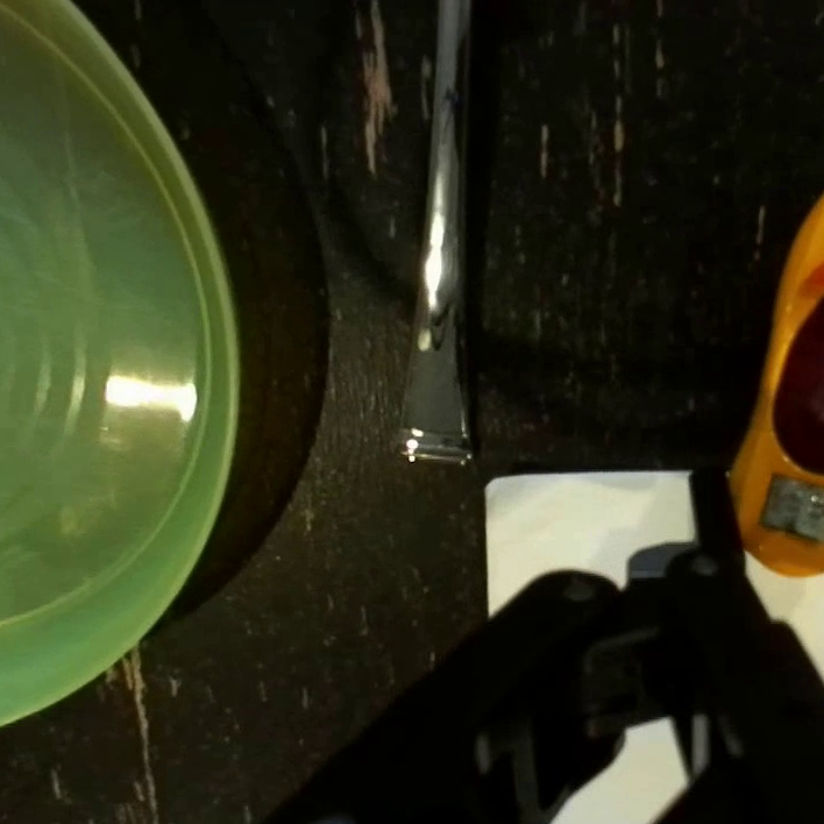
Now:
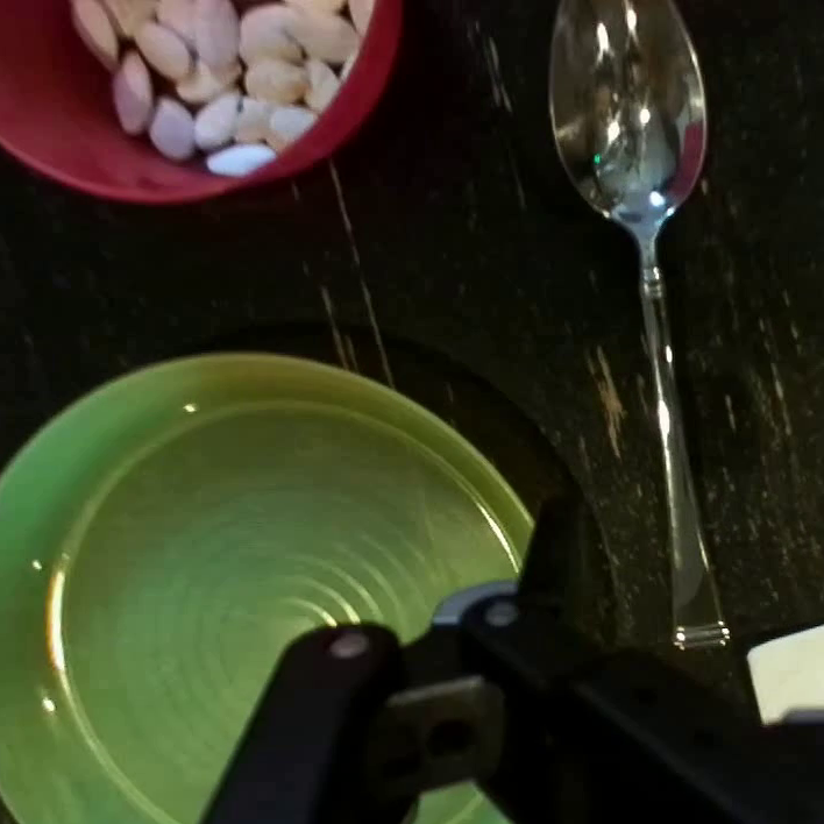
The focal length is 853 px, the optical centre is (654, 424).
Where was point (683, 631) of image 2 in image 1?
[417, 437]
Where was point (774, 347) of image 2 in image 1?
[626, 73]
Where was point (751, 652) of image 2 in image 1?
[492, 483]
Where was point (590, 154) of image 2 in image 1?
out of view
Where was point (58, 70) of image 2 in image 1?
out of view
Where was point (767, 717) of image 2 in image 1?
[497, 571]
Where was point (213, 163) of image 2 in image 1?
out of view
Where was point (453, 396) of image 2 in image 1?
[142, 10]
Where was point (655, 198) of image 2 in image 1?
out of view
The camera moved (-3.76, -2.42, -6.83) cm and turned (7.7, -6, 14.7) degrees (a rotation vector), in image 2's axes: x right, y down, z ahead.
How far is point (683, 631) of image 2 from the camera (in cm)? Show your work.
Match in image 1: (417, 437)
Lens distortion: small
Corrected for the turn = (417, 437) rotated by (-7.7, 6, -14.7) degrees = (533, 598)
Parallax in x = 533 − 683 = -150 px
Pixels from centre = 533 − 654 = -121 px
Depth = (focal length × move right − pixels from centre × move ahead) / parallax = (853 × (-3.76) − (-121) × (-6.83)) / (-150) = (-3207.28 − 826.43) / (-150) = -4033.71 / (-150) = 26.9 cm
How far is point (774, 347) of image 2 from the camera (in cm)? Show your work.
Match in image 1: (626, 73)
Lens distortion: small
Corrected for the turn = (626, 73) rotated by (-7.7, 6, -14.7) degrees = (644, 207)
Parallax in y = 207 − 347 = -140 px
Pixels from centre = 207 − 424 = -217 px
Depth = (focal length × move down − pixels from centre × move ahead) / parallax = (853 × (-2.42) − (-217) × (-6.83)) / (-140) = (-2064.26 − 1482.11) / (-140) = -3546.37 / (-140) = 25.3 cm
